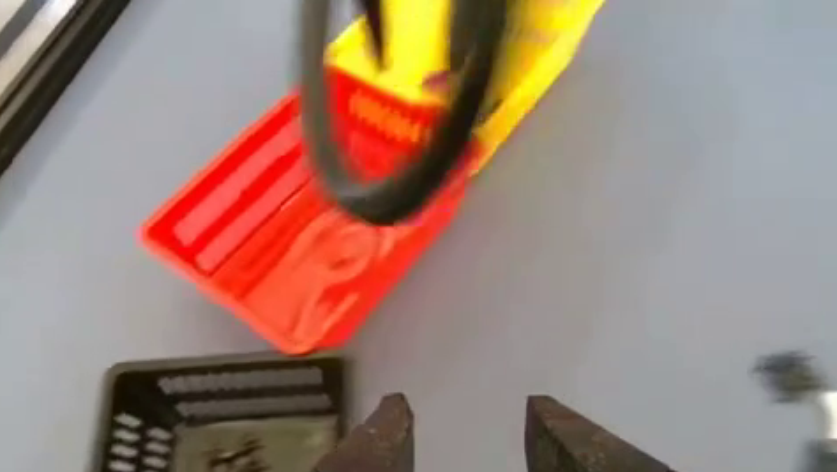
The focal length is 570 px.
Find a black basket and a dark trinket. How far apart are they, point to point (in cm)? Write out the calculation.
Black basket: at (195, 391), depth ≈ 27.1 cm
Dark trinket: at (788, 372), depth ≈ 29.5 cm
Offset across the image ≈ 30.0 cm
Depth offset = 29.5 - 27.1 = 2.4 cm
Total distance = √(offset across the image² + depth offset²) = √(30.0² + 2.4²) = 30.1 cm
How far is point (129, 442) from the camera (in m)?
0.26
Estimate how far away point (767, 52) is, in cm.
39.5
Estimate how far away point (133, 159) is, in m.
0.38
